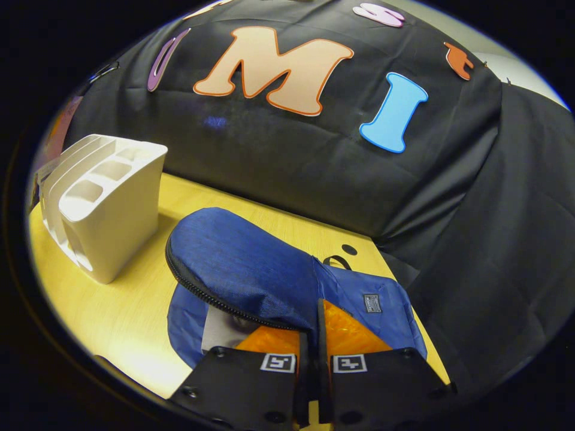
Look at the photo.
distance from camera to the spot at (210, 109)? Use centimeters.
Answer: 42.0 centimeters.
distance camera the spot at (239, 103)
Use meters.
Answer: 0.413 meters.
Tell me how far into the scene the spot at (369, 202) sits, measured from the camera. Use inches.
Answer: 21.6 inches.
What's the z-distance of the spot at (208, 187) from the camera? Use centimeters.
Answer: 55.6 centimeters.
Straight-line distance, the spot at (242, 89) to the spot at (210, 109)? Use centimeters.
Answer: 10.7 centimeters.
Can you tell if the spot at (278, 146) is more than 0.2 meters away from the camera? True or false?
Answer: True.
